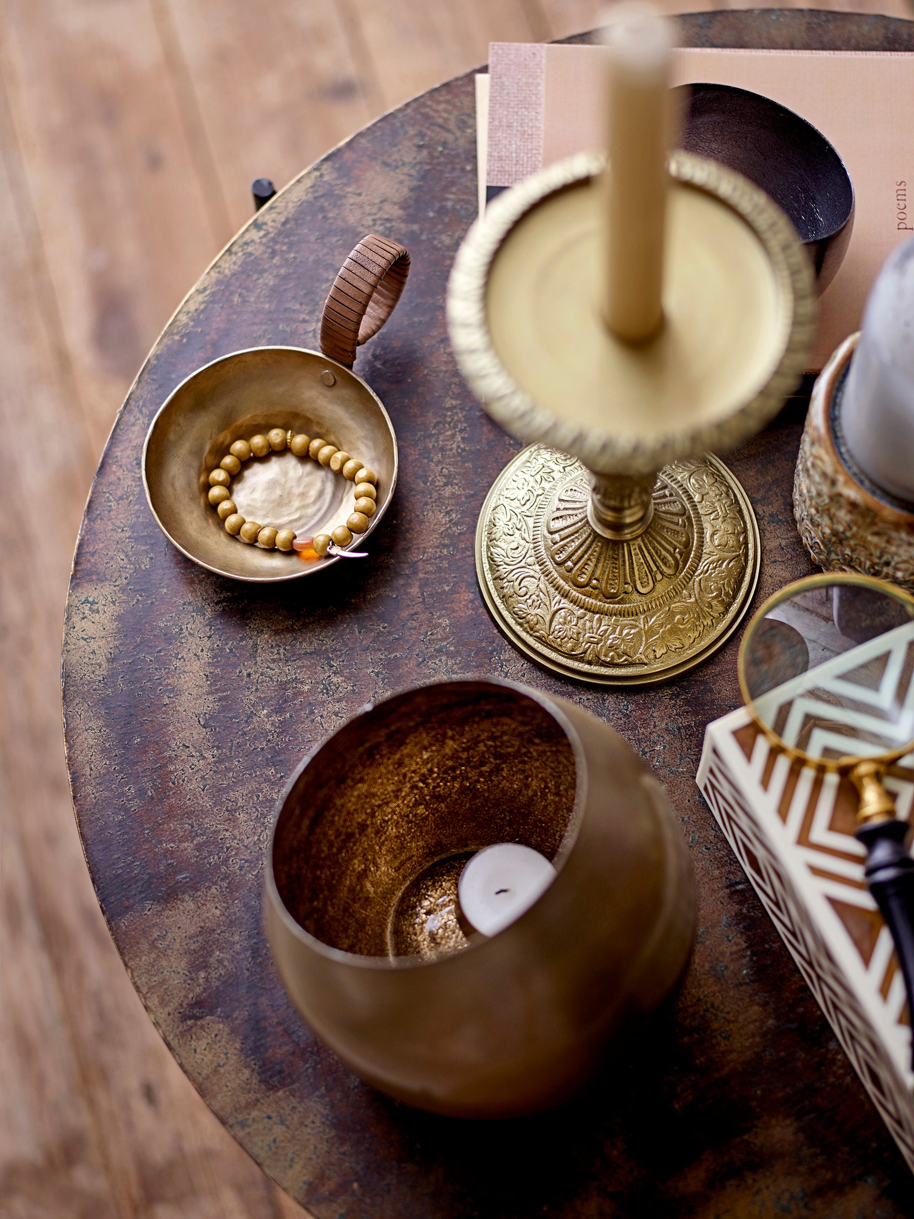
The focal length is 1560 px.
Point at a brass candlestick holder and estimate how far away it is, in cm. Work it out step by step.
Position in the image: (627, 415)
Edges: (605, 681), (674, 155)
Apparent span = sqrt((674 - 605)**2 + (681 - 155)**2) = 531 px
Physical span ~ 19.0 cm
Depth = focal length * physical span / apparent span = 1560 * 19.0 / 531 = 55.8 cm
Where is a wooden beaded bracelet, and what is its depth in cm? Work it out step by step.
Position in the image: (289, 535)
Edges: (210, 477), (373, 511)
Apparent span = sqrt((373 - 210)**2 + (511 - 477)**2) = 167 px
Physical span ~ 8.0 cm
Depth = focal length * physical span / apparent span = 1560 * 8.0 / 167 = 74.7 cm
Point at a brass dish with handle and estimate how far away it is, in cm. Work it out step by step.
Position in the image: (282, 406)
Edges: (189, 557), (408, 255)
Apparent span = sqrt((408 - 189)**2 + (557 - 255)**2) = 373 px
Physical span ~ 18.1 cm
Depth = focal length * physical span / apparent span = 1560 * 18.1 / 373 = 75.7 cm
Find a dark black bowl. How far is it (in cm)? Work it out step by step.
Position in the image: (777, 165)
Edges: (696, 84), (850, 238)
Apparent span = sqrt((850 - 696)**2 + (238 - 84)**2) = 218 px
Physical span ~ 10.1 cm
Depth = focal length * physical span / apparent span = 1560 * 10.1 / 218 = 72.3 cm
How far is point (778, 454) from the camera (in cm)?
73.9
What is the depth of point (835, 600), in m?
0.64
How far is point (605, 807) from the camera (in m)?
0.53
